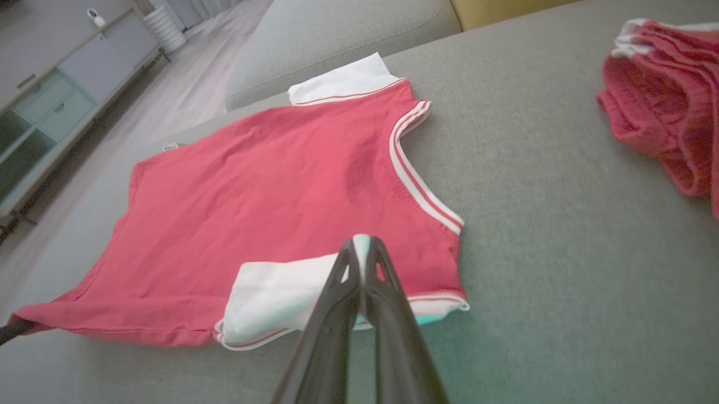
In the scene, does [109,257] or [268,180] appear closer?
[268,180]

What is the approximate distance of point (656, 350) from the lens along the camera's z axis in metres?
0.136

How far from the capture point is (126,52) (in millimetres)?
2209

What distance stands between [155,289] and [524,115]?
38.7cm

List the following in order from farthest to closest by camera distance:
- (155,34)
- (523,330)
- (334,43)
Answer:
1. (155,34)
2. (334,43)
3. (523,330)

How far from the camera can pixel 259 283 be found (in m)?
0.158

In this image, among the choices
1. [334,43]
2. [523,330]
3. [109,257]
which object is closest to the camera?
[523,330]

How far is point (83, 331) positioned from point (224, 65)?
2188 mm

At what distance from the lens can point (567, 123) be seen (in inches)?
8.67

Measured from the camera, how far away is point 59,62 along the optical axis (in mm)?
1733

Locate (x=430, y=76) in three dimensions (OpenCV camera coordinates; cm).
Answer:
(8.2, -17.2, 31.8)

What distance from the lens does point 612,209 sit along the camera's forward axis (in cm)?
17.6

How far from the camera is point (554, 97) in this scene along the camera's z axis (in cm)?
23.9

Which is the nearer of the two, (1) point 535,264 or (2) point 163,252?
(1) point 535,264

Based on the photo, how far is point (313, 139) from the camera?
0.990 feet

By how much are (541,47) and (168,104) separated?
2.313 m

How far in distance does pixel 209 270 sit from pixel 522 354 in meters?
0.259

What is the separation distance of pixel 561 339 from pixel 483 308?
0.142ft

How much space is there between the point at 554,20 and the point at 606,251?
1.023ft

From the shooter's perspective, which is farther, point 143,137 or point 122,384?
point 143,137

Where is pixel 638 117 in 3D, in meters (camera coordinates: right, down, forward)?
(0.185, -0.071, 0.175)

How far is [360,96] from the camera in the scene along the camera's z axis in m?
0.313

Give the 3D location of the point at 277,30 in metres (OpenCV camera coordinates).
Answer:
(-0.210, -0.493, 0.691)
